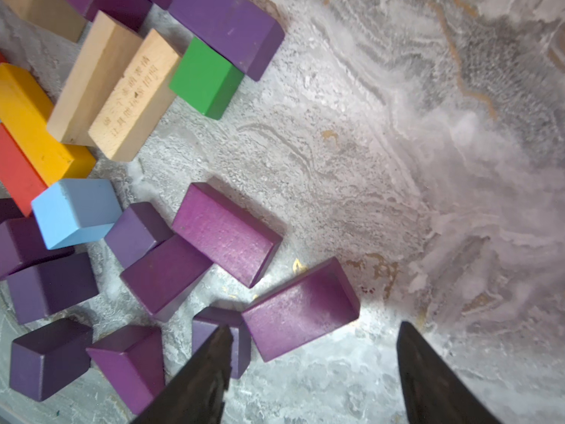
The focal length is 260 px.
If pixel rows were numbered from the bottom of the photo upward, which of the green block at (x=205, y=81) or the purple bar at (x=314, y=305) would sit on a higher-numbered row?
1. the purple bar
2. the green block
2
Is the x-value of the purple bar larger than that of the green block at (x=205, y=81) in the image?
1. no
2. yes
2
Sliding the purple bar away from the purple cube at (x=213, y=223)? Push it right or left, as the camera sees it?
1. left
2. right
2
